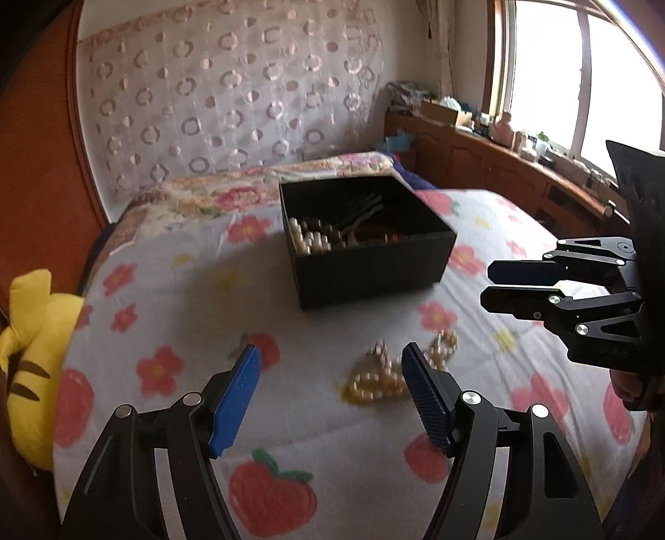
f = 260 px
> Report the depth value at the black open jewelry box at pixel 365,245. Report lengths in mm. Leave out the unit.
167
> Report the depth value at the cluttered wooden counter at pixel 498,158. Report lengths in mm. Leave out the unit.
1094
> Report the depth value at the spot at 449,217. Report lengths in mm. Leave out the unit.
322
> Report the depth value at the spot at 420,118. Report lengths in mm. Leave out the unit.
1547
